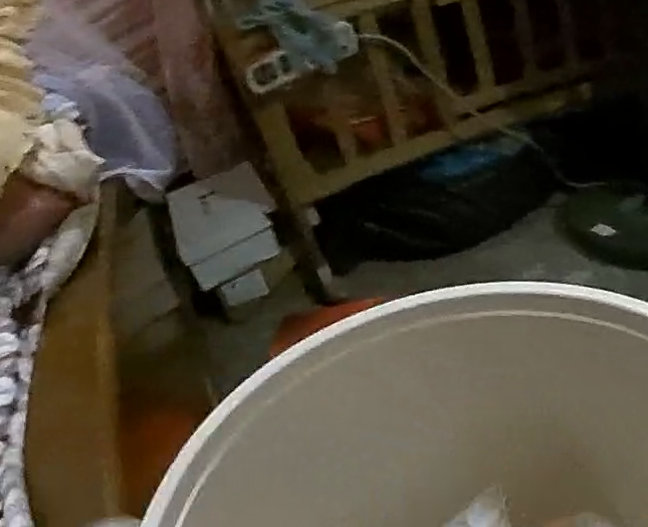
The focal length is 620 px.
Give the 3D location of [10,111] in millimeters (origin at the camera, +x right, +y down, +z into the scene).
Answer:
(-281, -147, 492)

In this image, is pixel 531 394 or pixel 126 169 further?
pixel 126 169

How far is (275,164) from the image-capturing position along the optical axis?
1.03 m

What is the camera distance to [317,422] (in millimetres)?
292

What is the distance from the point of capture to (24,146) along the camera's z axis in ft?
1.55

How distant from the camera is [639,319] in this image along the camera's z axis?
0.24 metres

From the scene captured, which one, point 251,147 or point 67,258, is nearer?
point 67,258

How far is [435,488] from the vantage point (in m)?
0.33

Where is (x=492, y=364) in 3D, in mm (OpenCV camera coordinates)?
(83, 49, 296)

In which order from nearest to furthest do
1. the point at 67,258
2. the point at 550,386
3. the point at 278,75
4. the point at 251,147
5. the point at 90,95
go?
the point at 550,386
the point at 67,258
the point at 90,95
the point at 278,75
the point at 251,147

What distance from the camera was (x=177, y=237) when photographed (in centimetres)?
117.4

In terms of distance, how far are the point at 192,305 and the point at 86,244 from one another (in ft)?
2.01

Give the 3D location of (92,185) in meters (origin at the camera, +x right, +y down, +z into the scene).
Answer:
(-0.219, -0.081, 0.558)

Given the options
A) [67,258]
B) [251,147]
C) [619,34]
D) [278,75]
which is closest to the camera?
[67,258]

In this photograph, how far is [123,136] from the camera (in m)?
0.76

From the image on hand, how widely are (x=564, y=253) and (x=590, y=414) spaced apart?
812 millimetres

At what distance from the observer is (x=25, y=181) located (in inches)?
20.17

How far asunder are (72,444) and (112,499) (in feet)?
0.21

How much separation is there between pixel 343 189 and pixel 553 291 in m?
0.86

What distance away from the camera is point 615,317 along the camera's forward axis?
25.3 cm

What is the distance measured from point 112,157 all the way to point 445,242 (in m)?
0.62

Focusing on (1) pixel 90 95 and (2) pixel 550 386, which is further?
(1) pixel 90 95

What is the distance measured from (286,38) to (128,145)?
29.3 cm
